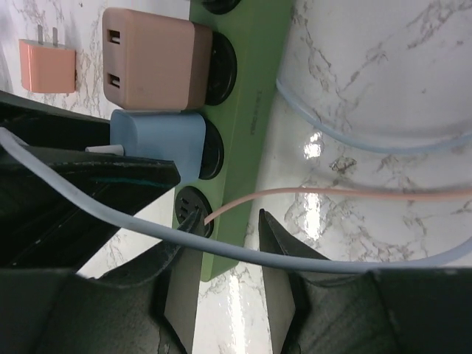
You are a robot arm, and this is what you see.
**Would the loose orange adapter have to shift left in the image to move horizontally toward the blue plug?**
no

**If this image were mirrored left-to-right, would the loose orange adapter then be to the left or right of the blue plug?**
right

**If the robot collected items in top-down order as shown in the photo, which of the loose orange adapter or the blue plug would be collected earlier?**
the loose orange adapter

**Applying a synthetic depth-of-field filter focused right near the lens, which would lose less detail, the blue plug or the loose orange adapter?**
the blue plug

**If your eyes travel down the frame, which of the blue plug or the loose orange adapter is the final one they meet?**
the blue plug

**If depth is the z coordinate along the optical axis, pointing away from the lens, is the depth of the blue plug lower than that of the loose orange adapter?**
yes

